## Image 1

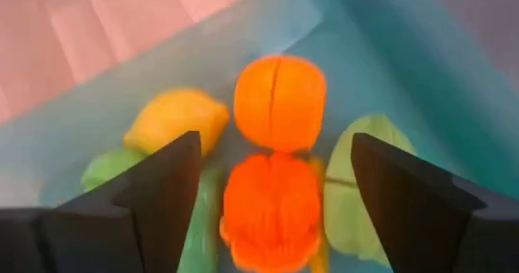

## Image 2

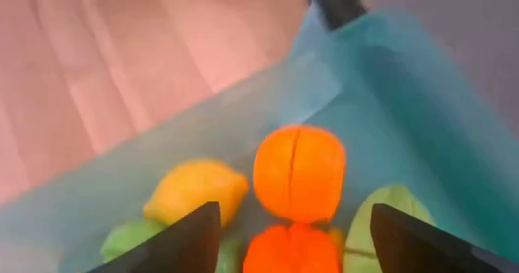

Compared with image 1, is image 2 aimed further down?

no

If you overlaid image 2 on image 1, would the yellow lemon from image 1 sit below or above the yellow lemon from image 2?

above

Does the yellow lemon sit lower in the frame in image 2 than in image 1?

yes

